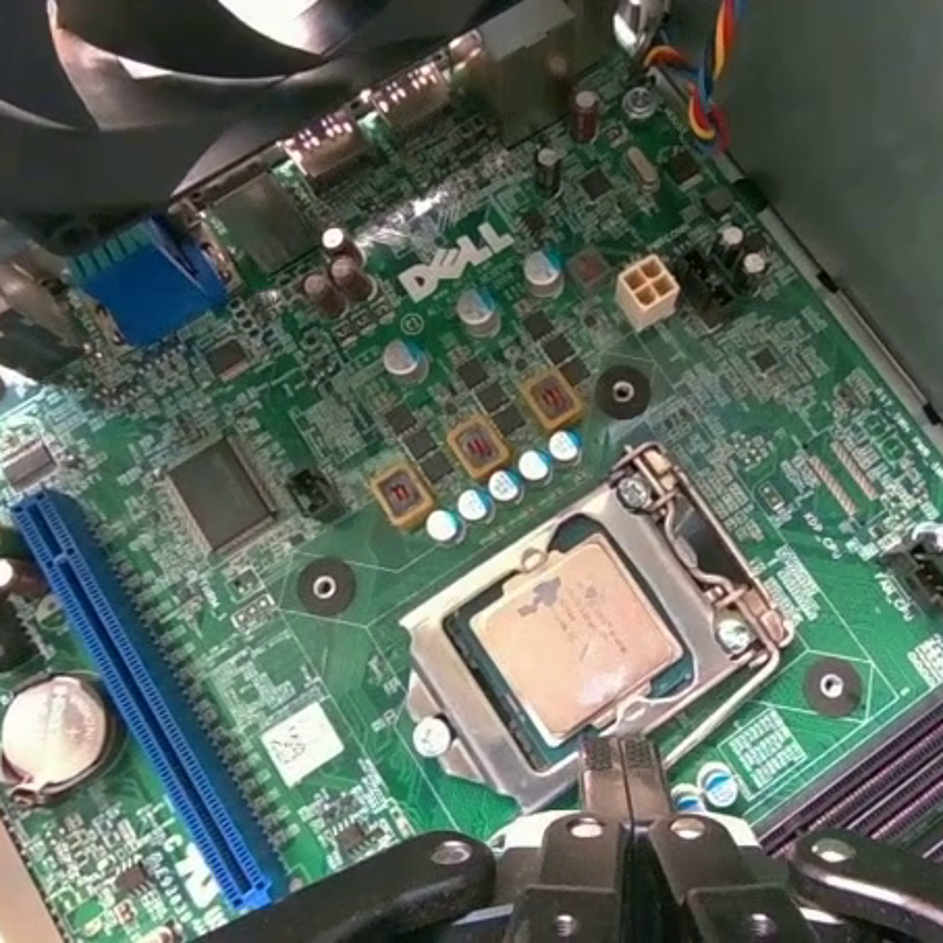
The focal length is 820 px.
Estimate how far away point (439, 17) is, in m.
0.134
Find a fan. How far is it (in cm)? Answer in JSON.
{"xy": [96, 79], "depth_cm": 12.2}
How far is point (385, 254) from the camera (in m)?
0.185
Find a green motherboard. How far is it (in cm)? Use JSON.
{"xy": [817, 470], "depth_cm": 17.7}
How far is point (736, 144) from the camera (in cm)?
19.4
